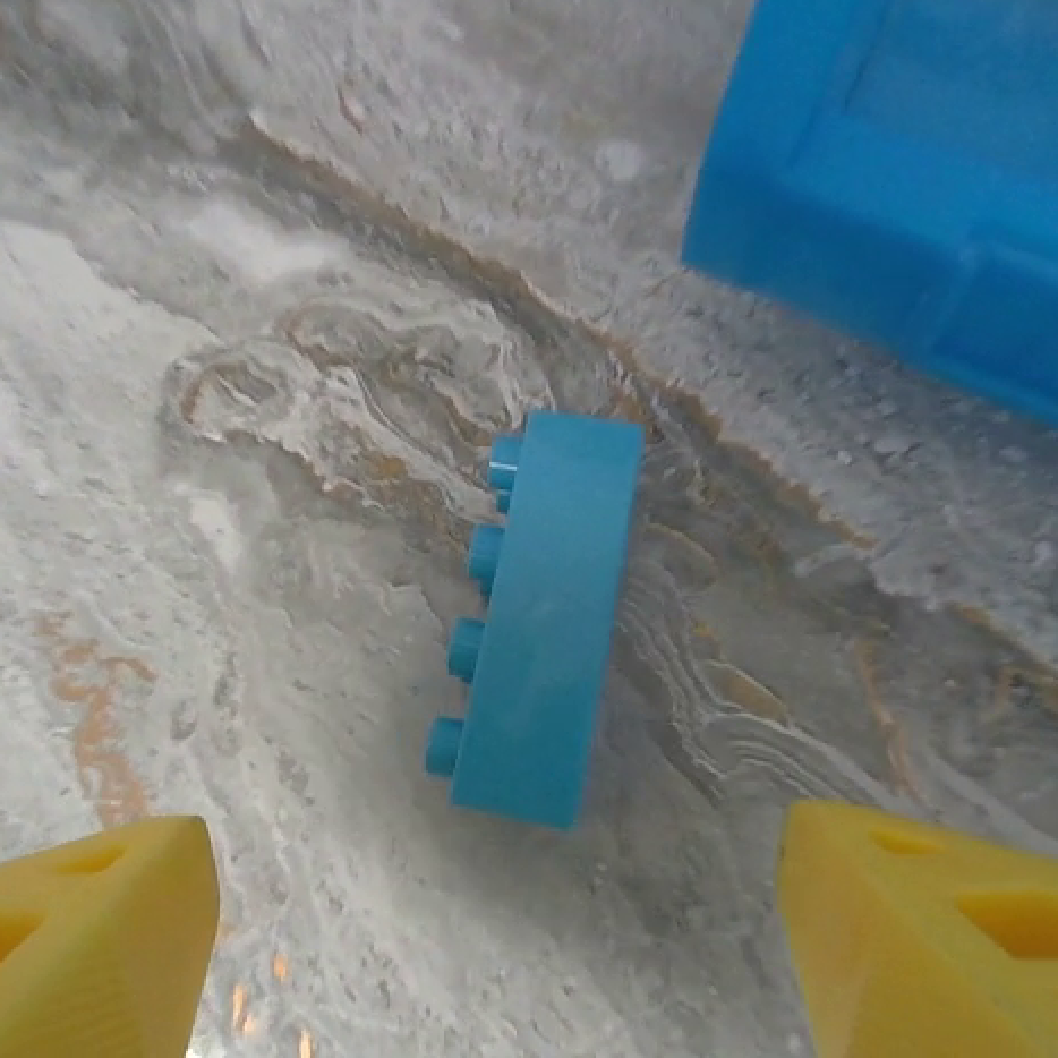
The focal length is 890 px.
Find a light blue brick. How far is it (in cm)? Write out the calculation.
Location: (549, 617)
Edge pixels: (496, 813), (576, 416)
Span in pixels = sqrt((576 - 496)^2 + (813 - 416)^2) = 405 px
True span ≈ 6.3 cm
Depth = focal length * true span / span in pixels = 890 * 6.3 / 405 = 13.8 cm
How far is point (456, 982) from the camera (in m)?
0.152
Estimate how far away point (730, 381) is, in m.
0.175
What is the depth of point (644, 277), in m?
0.183
